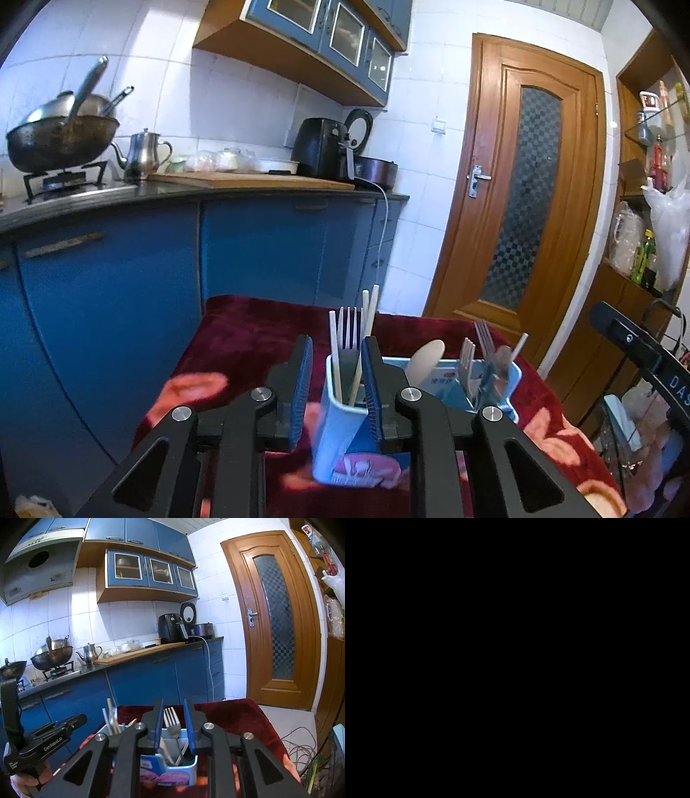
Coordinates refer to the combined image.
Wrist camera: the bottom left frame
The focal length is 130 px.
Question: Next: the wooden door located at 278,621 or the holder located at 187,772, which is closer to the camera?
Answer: The holder

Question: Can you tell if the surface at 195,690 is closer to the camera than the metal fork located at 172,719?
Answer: No

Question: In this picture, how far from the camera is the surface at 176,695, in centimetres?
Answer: Around 96.3 centimetres

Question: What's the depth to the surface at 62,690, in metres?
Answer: Around 0.448 metres

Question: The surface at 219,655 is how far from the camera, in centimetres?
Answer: Around 139.9 centimetres

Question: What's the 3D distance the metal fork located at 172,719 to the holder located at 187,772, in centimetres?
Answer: Around 10.2 centimetres

